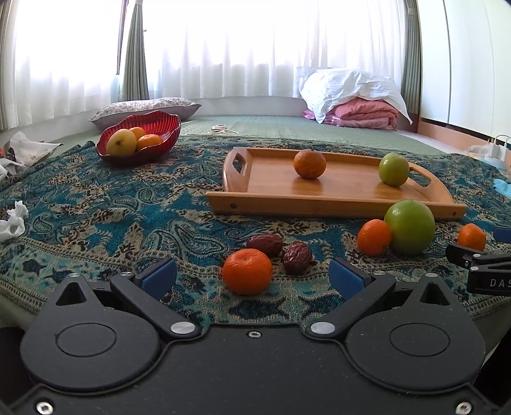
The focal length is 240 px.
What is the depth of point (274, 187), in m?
0.344
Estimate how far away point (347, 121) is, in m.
1.336
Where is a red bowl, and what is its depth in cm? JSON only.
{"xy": [159, 128], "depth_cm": 60.4}
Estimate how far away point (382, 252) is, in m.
0.199
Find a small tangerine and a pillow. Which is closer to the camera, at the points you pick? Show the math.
Small tangerine: pixel (246, 271), depth: about 15.5 cm
Pillow: pixel (149, 106), depth: about 124.8 cm
Comparison: 15.5 < 124.8
Answer: small tangerine
